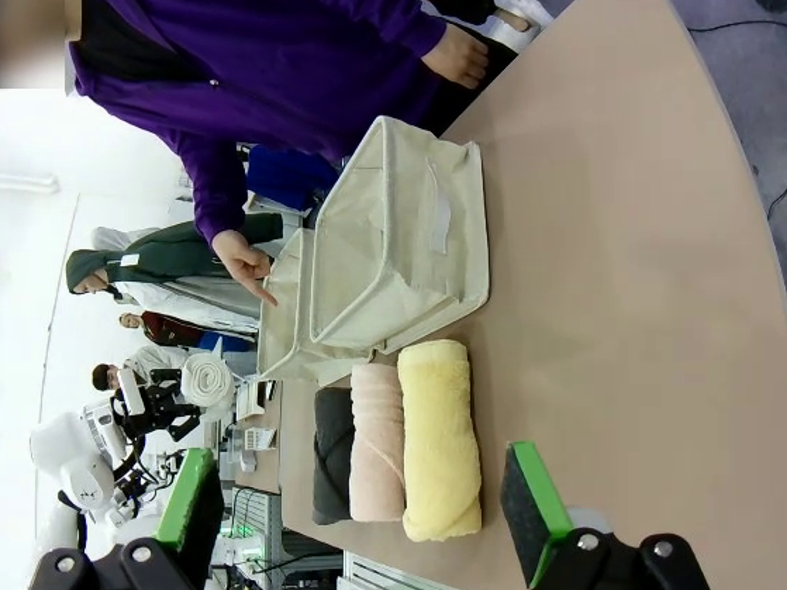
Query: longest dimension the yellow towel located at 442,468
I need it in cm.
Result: 20.9 centimeters.
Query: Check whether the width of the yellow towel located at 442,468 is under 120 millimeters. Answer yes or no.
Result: Yes.
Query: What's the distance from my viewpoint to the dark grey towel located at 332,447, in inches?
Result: 30.3 inches.
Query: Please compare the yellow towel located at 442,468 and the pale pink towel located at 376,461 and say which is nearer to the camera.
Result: The yellow towel.
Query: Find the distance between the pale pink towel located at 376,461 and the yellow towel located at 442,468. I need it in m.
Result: 0.160 meters.
